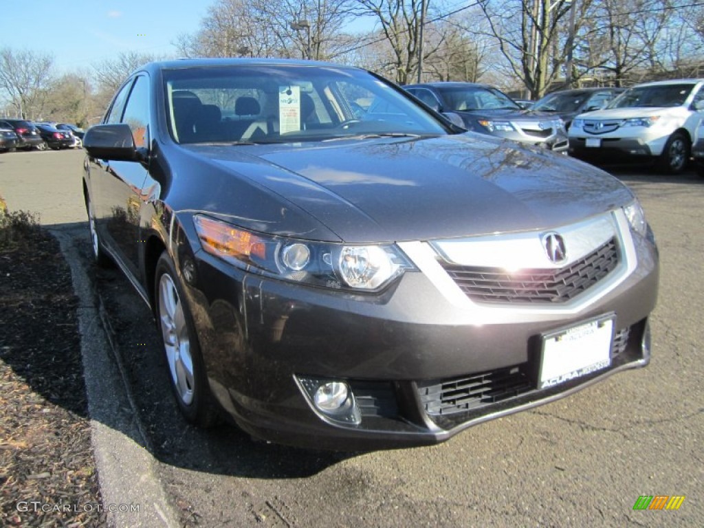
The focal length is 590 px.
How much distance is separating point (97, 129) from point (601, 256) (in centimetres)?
243

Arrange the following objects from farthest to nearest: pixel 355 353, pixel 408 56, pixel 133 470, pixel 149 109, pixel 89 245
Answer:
pixel 408 56 > pixel 89 245 > pixel 149 109 > pixel 133 470 > pixel 355 353

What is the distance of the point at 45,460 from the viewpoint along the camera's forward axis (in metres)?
2.22

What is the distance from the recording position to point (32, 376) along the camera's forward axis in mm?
2879

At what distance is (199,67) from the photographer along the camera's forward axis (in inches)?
134

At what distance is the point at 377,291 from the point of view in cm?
182

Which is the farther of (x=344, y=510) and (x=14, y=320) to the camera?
(x=14, y=320)

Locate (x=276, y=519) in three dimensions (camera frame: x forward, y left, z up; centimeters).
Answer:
(197, 25, -86)

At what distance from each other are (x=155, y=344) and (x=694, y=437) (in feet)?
9.06

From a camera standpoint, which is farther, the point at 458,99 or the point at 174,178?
the point at 458,99

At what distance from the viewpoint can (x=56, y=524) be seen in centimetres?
190

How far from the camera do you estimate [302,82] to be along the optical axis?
11.4ft

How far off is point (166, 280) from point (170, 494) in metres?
0.90

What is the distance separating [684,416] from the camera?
99.3 inches

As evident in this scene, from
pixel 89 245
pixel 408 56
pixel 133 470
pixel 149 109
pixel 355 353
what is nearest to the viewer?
pixel 355 353

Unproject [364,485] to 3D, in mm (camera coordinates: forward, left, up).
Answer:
(2145, -47, -812)

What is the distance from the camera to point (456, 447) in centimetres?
236

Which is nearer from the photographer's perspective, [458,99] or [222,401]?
[222,401]

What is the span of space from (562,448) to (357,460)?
82 cm

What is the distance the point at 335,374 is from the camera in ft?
6.01

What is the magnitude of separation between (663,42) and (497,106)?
22.7 meters

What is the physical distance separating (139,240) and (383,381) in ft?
5.44

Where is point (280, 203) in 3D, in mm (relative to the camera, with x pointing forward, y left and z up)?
(1997, 243, 208)
